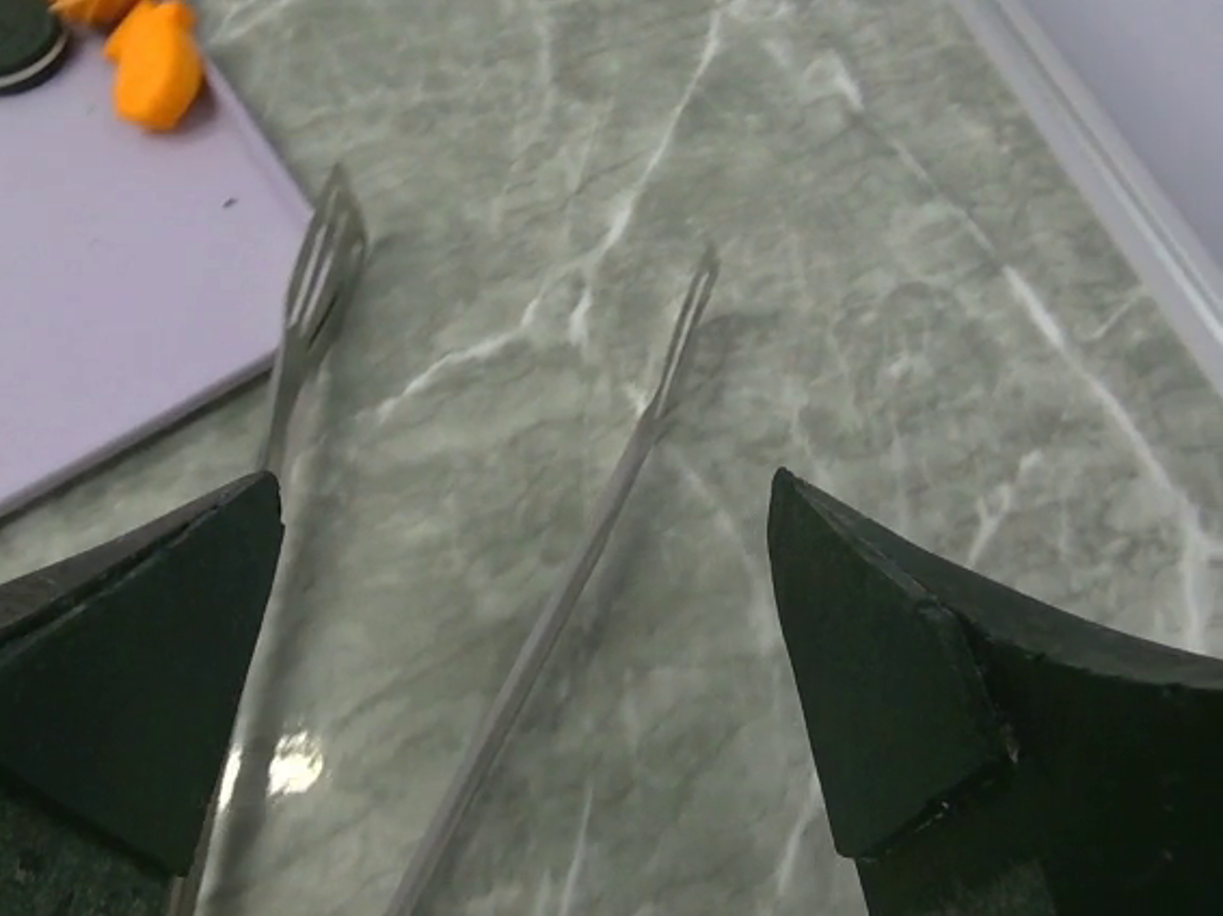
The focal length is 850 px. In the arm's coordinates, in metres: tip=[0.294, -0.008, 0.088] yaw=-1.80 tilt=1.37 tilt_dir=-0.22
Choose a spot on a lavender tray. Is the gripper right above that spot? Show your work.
Lavender tray: at (63, 277)
Going straight down, the gripper lands at: (541, 615)
Error right in the image ≈ -0.155 m
Error up in the image ≈ 0.107 m
Image right, in the arm's axes = (cos(yaw), sin(yaw)) = (cos(-1.80), sin(-1.80)) = (-0.227, -0.974)
Image up, in the arm's axes = (-sin(yaw), cos(yaw)) = (0.974, -0.227)
Move = error right × image right + error up × image up = -0.155 × (-0.227, -0.974) + 0.107 × (0.974, -0.227) = (0.139, 0.127) m
Target = tip + move = (0.294, -0.008) + (0.139, 0.127) = (0.433, 0.119) m
Length of the move = √(0.139² + 0.127²) = 0.188 m
Lined up (within 0.02 m)? 0.188 ≥ 0.02, so no
